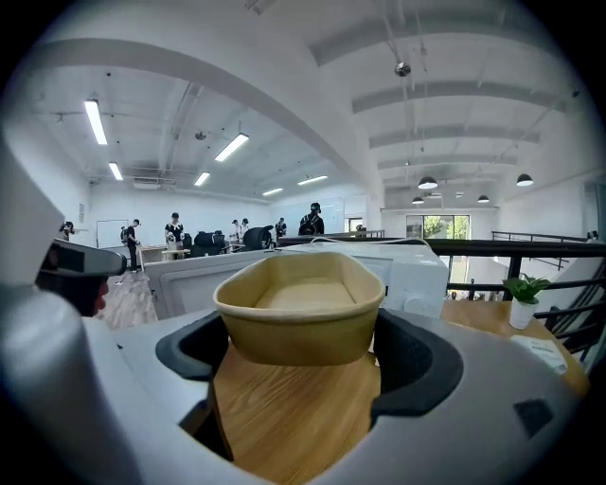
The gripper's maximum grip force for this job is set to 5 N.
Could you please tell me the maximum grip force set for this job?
5 N

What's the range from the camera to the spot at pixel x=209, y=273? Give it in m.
approximately 0.32 metres

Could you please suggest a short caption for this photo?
Gripper at a tan bowl indoors

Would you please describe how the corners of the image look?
Dark, with a rounded vignette

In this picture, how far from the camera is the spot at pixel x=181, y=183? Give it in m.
approximately 4.18 metres

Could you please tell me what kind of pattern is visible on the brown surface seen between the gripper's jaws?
Wood grain

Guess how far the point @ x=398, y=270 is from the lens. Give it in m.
approximately 0.22 metres

